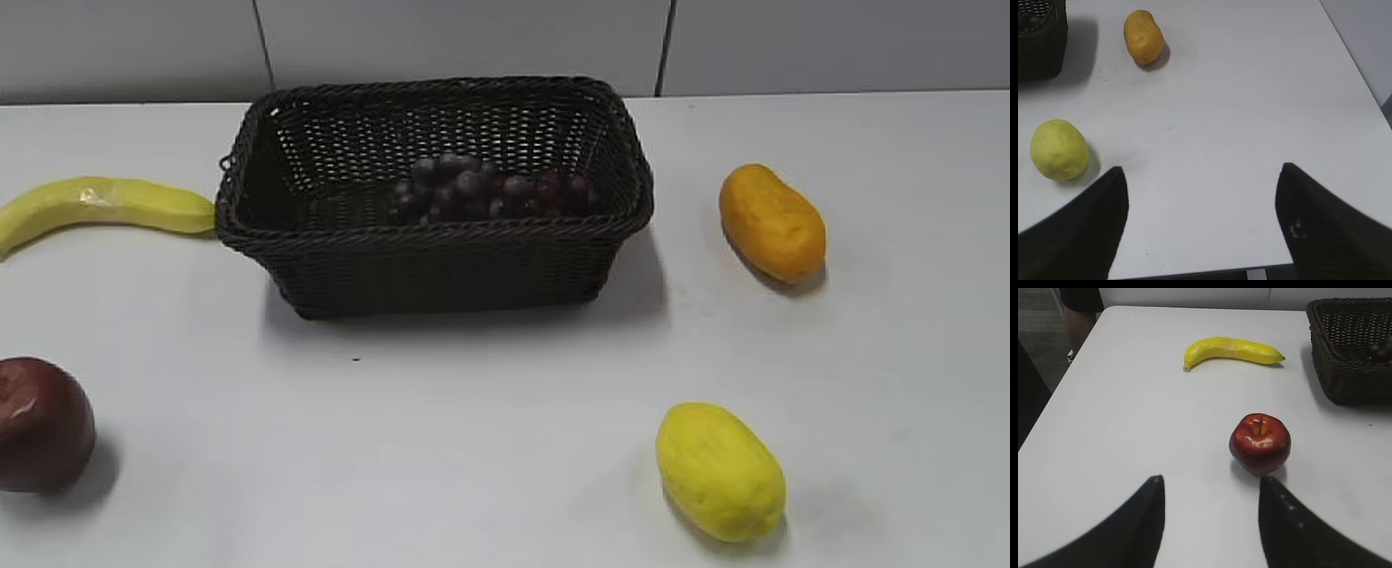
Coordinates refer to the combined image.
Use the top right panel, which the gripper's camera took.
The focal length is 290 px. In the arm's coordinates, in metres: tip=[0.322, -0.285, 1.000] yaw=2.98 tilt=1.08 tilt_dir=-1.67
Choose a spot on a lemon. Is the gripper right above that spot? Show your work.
Lemon: pixel (1059, 149)
Going straight down, the gripper lands at: (1223, 279)
Error right in the image ~ -0.169 m
Error up in the image ~ 0.120 m
Image right, in the arm's axes = (cos(yaw), sin(yaw)) = (cos(2.98), sin(2.98)) = (-0.987, 0.161)
Image up, in the arm's axes = (-sin(yaw), cos(yaw)) = (-0.161, -0.987)
Move = error right * image right + error up * image up = -0.169 * (-0.987, 0.161) + 0.120 * (-0.161, -0.987) = (0.147, -0.146) m
Goal = tip + move = (0.322, -0.285) + (0.147, -0.146) = (0.469, -0.431) m
Distance to move = sqrt(0.147**2 + (-0.146)**2) = 0.207 m
Lined up (within 0.02 m)? 0.207 >= 0.02, so no
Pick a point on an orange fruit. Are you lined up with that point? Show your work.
Orange fruit: pixel (1143, 37)
Going straight down, the gripper lands at: (1223, 279)
Error right in the image ~ -0.094 m
Error up in the image ~ 0.300 m
Image right, in the arm's axes = (cos(yaw), sin(yaw)) = (cos(2.98), sin(2.98)) = (-0.987, 0.161)
Image up, in the arm's axes = (-sin(yaw), cos(yaw)) = (-0.161, -0.987)
Move = error right * image right + error up * image up = -0.094 * (-0.987, 0.161) + 0.300 * (-0.161, -0.987) = (0.044, -0.311) m
Goal = tip + move = (0.322, -0.285) + (0.044, -0.311) = (0.366, -0.596) m
Distance to move = sqrt(0.044**2 + (-0.311)**2) = 0.314 m
Lined up (within 0.02 m)? 0.314 >= 0.02, so no
